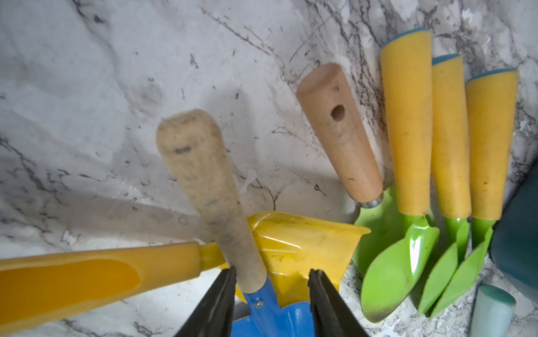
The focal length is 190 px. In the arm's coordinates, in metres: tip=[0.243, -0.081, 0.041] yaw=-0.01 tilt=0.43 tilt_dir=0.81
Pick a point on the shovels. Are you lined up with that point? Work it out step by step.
Shovels: pixel (407, 131)
Where the gripper would land: (268, 272)
Offset right in the image: about 0.086 m
Offset up in the image: about 0.070 m
Image right, in the arm's axes = (cos(yaw), sin(yaw)) = (cos(-0.01), sin(-0.01)) = (1.000, -0.010)
Image up, in the arm's axes = (-sin(yaw), cos(yaw)) = (0.010, 1.000)
Move = offset right * image right + offset up * image up = 0.086 * (1.000, -0.010) + 0.070 * (0.010, 1.000) = (0.087, 0.069) m
New position = tip + move = (0.243, -0.081) + (0.087, 0.069) = (0.330, -0.012) m
Length of the move = sqrt(0.087^2 + 0.069^2) = 0.111 m
Lined up (within 0.02 m)? 0.111 >= 0.02, so no
